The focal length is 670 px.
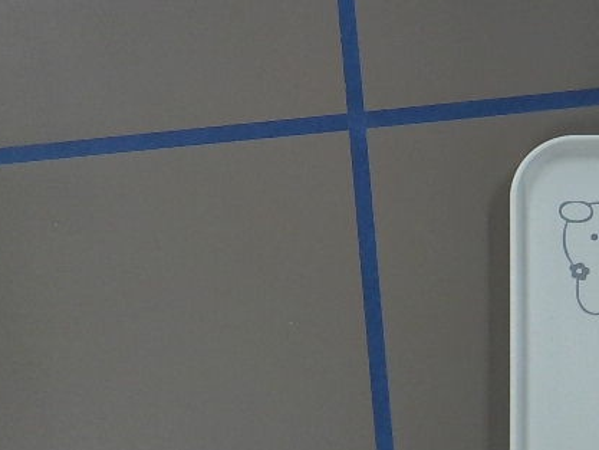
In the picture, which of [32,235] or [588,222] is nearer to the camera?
[588,222]

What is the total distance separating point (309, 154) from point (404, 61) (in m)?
0.077

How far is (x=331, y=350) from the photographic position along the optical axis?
0.386 meters

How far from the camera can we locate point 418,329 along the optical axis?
0.380 m

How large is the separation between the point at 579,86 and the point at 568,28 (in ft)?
0.113

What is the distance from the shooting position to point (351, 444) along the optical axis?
1.265 ft

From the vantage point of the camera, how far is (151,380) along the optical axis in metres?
0.400

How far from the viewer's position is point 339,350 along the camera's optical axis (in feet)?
1.265

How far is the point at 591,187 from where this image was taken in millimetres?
365

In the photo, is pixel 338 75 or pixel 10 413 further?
pixel 10 413

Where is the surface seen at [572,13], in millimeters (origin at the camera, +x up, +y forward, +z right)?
(121, 366, 156)

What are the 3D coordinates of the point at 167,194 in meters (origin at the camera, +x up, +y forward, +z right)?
(0.018, 0.397, -0.077)

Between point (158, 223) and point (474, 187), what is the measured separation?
18.5cm

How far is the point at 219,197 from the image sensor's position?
1.291 ft

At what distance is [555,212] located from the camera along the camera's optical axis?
0.367 m

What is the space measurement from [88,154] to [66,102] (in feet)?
0.111

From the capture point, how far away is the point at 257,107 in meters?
0.390

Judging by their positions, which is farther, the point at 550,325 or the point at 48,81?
the point at 48,81

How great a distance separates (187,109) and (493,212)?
0.187 meters

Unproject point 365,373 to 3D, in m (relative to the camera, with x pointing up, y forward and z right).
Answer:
(-0.084, 0.384, 0.038)

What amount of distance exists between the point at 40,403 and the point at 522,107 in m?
0.328
